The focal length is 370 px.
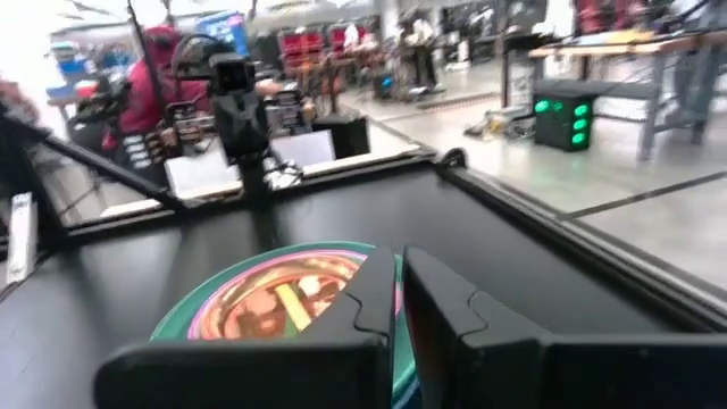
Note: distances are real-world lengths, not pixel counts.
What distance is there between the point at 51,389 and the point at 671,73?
3427 millimetres

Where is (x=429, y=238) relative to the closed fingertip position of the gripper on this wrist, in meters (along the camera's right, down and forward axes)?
(0.084, 0.031, 0.398)

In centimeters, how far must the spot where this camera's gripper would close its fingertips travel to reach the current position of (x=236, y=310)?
29.1

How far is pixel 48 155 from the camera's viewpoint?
0.632m

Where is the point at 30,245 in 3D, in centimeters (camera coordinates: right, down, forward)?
(-51.9, 7.0, 57.3)

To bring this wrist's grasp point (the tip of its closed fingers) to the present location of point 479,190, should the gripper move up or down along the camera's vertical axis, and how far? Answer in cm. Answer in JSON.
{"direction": "up", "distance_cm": 3.7}

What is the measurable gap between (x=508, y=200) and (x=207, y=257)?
44.9 centimetres

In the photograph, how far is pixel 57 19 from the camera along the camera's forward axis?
3749 millimetres

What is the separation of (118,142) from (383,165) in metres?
1.511

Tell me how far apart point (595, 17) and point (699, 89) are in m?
1.032

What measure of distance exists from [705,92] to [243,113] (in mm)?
3224

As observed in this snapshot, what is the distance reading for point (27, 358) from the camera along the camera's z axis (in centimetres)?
38.3

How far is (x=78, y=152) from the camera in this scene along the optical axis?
61.2 cm

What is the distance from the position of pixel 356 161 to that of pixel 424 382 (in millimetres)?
741

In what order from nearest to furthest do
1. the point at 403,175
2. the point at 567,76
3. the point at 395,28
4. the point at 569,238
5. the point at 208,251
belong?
the point at 569,238, the point at 208,251, the point at 403,175, the point at 567,76, the point at 395,28

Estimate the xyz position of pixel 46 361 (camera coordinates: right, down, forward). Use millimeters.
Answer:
(-323, 164, 374)

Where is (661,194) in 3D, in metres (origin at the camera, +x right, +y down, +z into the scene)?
(1.700, -0.038, 2.065)

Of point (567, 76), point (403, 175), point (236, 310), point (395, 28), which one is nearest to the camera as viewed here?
point (236, 310)

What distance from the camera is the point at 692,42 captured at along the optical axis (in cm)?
234.1

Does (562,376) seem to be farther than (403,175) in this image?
No

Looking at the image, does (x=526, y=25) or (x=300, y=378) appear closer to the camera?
(x=300, y=378)

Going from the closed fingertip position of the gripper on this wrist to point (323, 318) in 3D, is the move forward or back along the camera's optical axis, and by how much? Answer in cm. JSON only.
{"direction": "back", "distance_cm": 4.5}

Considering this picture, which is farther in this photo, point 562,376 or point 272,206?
point 272,206

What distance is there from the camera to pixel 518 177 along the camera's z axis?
2.547m

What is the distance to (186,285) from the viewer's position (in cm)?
47.1

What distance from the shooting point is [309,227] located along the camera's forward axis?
583 mm

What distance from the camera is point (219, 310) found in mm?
354
